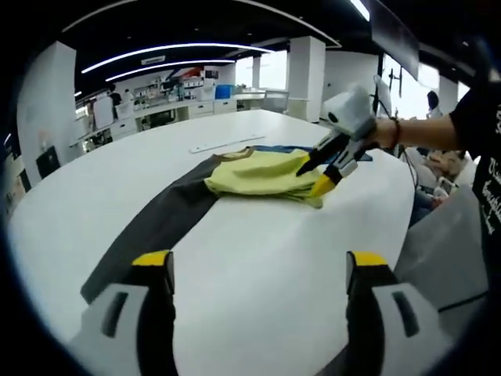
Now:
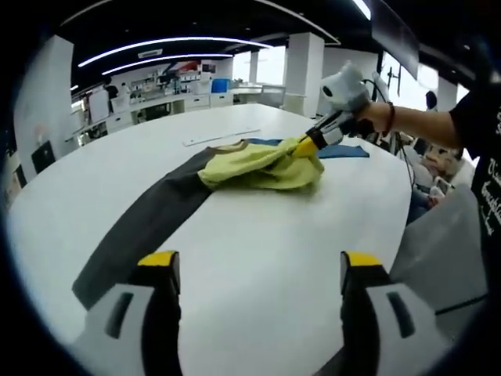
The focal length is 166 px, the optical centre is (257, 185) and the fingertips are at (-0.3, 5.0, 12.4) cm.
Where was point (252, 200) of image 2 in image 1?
[258, 206]
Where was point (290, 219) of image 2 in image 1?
[296, 225]
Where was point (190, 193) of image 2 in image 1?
[197, 200]
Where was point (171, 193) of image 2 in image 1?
[178, 200]
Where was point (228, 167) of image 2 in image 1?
[233, 174]
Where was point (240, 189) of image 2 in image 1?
[246, 195]
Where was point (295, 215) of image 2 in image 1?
[300, 222]
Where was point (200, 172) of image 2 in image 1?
[207, 180]
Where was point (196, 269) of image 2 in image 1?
[202, 273]
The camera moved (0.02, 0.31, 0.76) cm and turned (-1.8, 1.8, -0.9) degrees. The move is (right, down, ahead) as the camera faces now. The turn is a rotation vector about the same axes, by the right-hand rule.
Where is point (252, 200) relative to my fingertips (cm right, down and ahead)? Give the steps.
In image 1: (258, 206)
Lens distortion: small
Without the rotation = (258, 206) rotated by (1.8, -1.8, 0.9) degrees = (253, 201)
Shift in x = 253 - 252 = 1 px, too small to triangulate
Depth ≈ 29.3 cm
Right of the camera = (x - centre x) * depth / focal length = (252 - 257) * 29.3 / 166 = -0.9 cm
Down from the camera = (y - centre y) * depth / focal length = (200 - 185) * 29.3 / 166 = 2.6 cm
Offset = (right, down, depth) - fingertips = (-0.9, 2.6, 29.3) - (-0.3, 5.0, 12.4) = (-0.6, -2.4, 16.9) cm
Between the fingers? no
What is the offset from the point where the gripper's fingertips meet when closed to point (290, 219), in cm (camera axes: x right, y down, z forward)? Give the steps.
In image 1: (296, 225)
Lens distortion: small
Without the rotation = (296, 225) rotated by (1.8, -1.8, 0.9) degrees = (290, 220)
Shift in y = 220 - 219 = 1 px, too small to triangulate
Depth ≈ 25.9 cm
Right of the camera ≈ 5.3 cm
Down from the camera ≈ 5.6 cm
Offset = (right, down, depth) - fingertips = (5.3, 5.6, 25.9) - (-0.3, 5.0, 12.4) = (5.6, 0.6, 13.5) cm
Between the fingers? no
